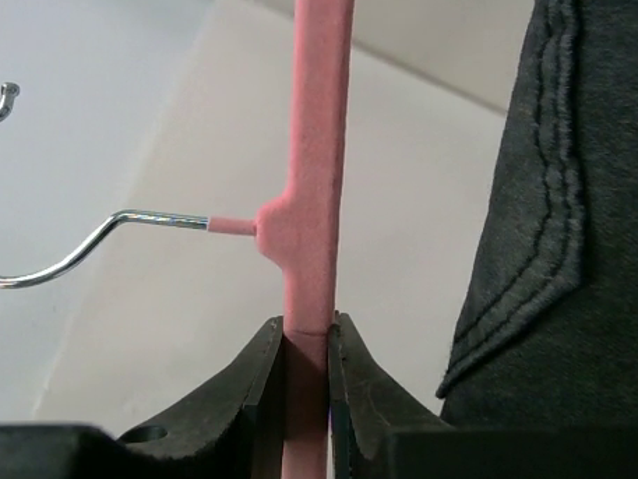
The z-distance from the camera to point (376,200) is 789 millimetres.
The scene depth at point (87,400) is 726 millimetres.
The estimated depth of point (359,168) from the camera is 790 millimetres.
As the crow flies, point (87,400) to point (108,31) is 498 millimetres.
Of point (416,155) and point (475,41), the one with the larger depth is point (416,155).
The distance from the camera to point (426,257) is 790 millimetres.
The camera is separated from point (108,31) by 762 millimetres.
